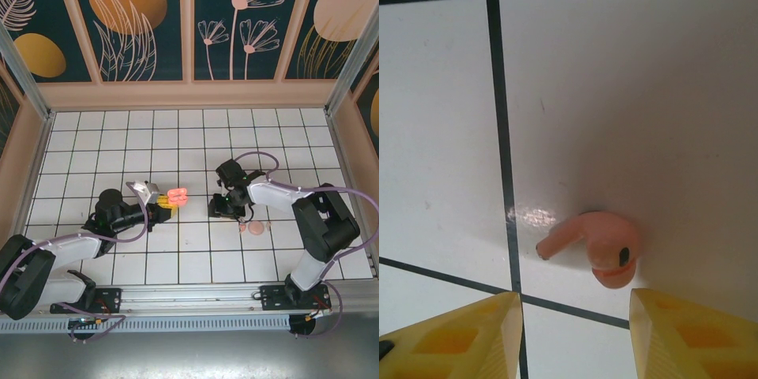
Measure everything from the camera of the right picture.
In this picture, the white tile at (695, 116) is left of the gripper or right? The white tile at (695, 116)? right.
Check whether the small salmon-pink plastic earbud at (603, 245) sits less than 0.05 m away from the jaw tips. Yes
